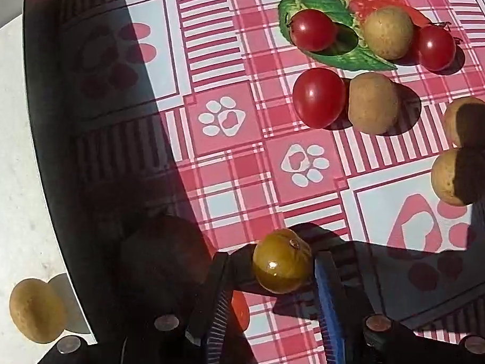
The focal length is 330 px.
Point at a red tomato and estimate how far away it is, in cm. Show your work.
Position in the image: (319, 93)
Opposite edges: (319, 67), (319, 128)
Span in pixels = 128 − 67 = 61 px
True span ≈ 2.4 cm
Depth = focal length × true span / span in pixels = 330 × 2.4 / 61 = 13.0 cm
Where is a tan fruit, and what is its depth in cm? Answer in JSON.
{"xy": [372, 101], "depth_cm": 11.9}
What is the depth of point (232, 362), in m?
0.121
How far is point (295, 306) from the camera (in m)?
0.126
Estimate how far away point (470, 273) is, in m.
0.130
